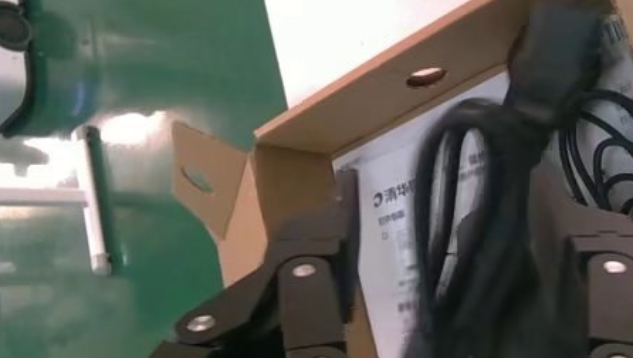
How far does the camera sit from the spot at pixel (199, 281)?
Around 5.9 feet

From where this photo was taken, how far away is the spot at pixel (166, 71)?
Around 6.4 feet

What distance separates the spot at pixel (129, 156) from the camera?
Around 6.7 feet

the depth at the spot at pixel (145, 111)?
Around 6.6 feet

